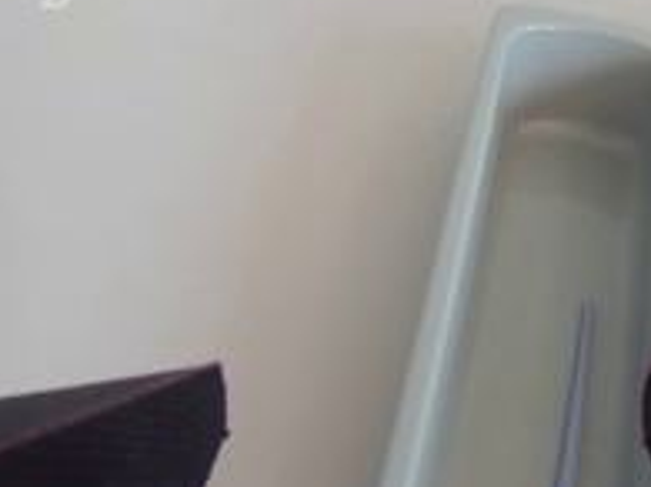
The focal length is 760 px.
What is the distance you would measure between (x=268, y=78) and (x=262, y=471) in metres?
0.198

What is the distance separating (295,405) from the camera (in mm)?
275

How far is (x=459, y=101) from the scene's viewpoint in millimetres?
357

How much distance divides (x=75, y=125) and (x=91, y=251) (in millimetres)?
80

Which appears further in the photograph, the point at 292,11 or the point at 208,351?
the point at 292,11

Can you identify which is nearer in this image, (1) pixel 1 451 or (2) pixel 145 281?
(1) pixel 1 451

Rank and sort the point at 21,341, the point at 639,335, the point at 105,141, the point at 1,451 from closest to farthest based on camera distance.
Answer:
the point at 1,451, the point at 639,335, the point at 21,341, the point at 105,141

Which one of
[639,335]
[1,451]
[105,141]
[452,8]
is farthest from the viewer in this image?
[452,8]

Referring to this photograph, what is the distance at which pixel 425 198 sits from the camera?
32.5cm

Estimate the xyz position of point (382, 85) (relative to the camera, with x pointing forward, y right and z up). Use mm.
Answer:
(367, 27, 78)

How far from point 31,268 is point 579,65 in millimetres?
254

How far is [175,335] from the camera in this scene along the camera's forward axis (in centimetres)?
29.4

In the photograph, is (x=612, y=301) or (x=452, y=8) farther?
(x=452, y=8)

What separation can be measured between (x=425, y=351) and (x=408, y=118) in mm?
158

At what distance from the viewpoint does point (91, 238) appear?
1.061 feet

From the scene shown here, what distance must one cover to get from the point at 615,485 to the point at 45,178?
11.01 inches

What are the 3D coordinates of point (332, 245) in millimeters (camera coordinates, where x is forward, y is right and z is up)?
(314, 3, -1)

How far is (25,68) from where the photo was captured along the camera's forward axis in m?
0.392

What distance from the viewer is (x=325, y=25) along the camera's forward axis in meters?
0.395

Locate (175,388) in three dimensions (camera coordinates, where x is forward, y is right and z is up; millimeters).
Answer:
(92, -19, -18)

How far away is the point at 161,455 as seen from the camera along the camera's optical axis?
0.288 feet

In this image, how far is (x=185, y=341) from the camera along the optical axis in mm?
292

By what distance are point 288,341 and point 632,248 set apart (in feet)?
0.480
